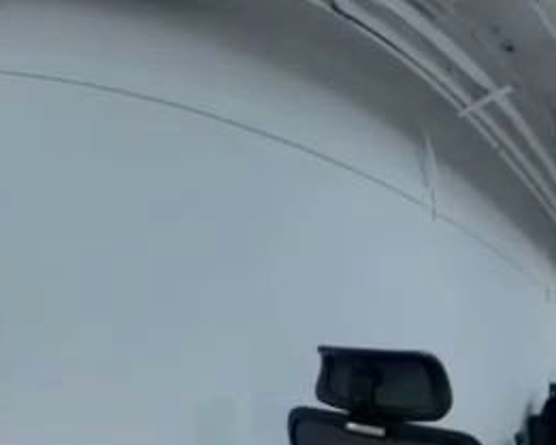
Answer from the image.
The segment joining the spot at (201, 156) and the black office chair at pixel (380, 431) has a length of 4ft.
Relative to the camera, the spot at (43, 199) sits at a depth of 3ft.
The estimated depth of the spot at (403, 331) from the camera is 6ft.
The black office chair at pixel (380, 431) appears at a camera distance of 2ft.
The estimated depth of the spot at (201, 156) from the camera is 4ft.
